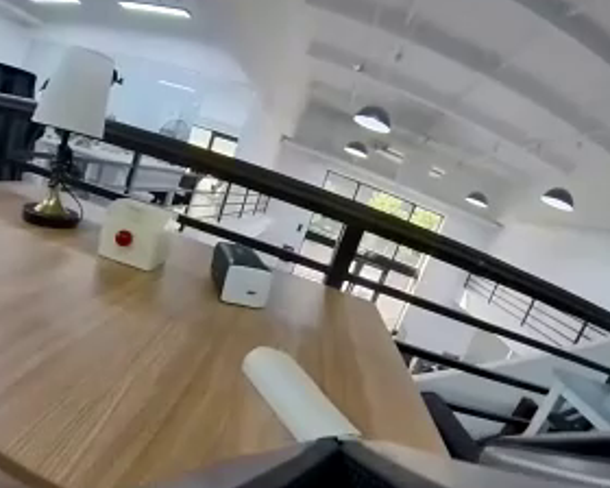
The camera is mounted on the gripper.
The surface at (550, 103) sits 3.765 meters from the camera.
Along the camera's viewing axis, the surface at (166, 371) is 0.338 meters out.
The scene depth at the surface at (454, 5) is 3.168 meters.
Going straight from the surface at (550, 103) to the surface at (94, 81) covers 5.218 meters.
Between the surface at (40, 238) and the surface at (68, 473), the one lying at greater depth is the surface at (40, 238).
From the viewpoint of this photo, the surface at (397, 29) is 3.964 meters away.
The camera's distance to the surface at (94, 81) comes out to 0.620 meters.
